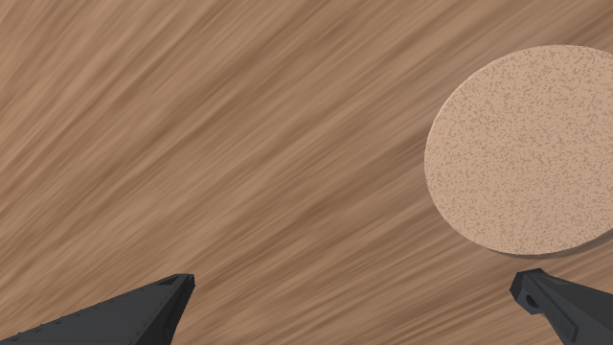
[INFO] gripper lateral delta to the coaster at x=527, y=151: right 84 mm
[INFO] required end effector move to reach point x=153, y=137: left 97 mm, up 17 mm, forward 102 mm
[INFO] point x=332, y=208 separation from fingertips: 90 mm
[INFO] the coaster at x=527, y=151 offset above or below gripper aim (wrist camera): up 18 mm
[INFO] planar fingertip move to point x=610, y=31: right 108 mm, up 69 mm
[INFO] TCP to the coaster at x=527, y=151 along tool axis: 70 mm
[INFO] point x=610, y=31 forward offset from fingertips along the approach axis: 70 mm
